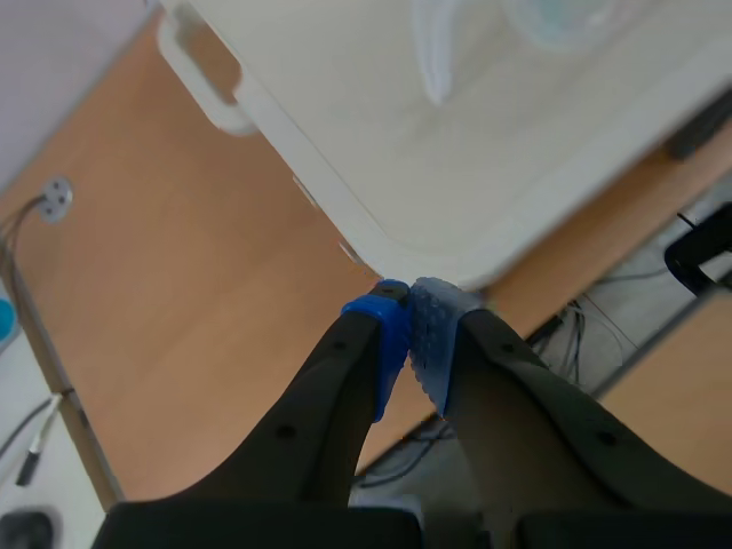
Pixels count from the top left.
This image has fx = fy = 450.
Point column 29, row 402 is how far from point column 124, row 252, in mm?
254
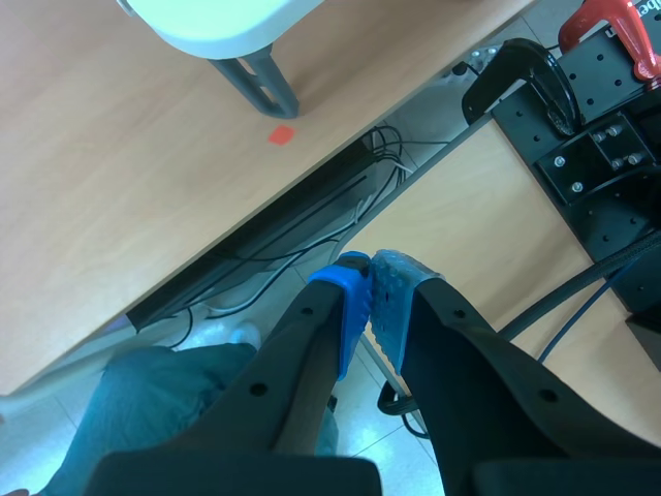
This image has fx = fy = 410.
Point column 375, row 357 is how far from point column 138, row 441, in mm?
506
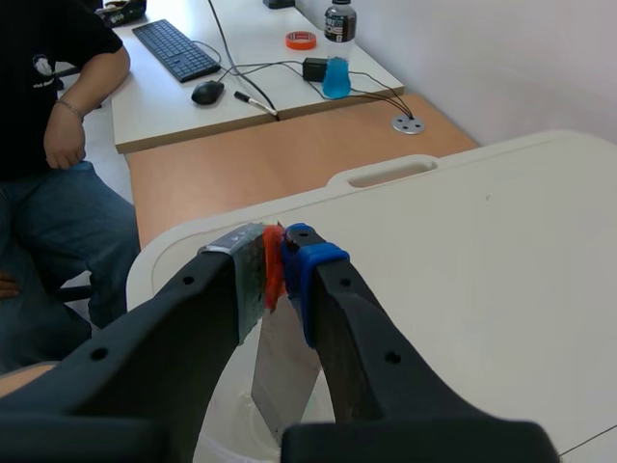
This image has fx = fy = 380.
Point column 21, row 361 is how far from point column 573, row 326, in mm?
977
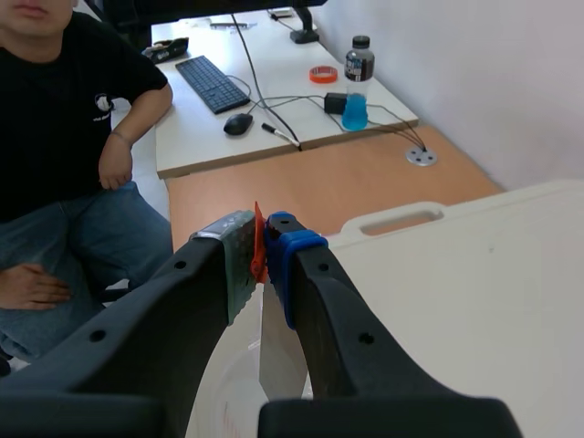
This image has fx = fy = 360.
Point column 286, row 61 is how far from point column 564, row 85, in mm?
888
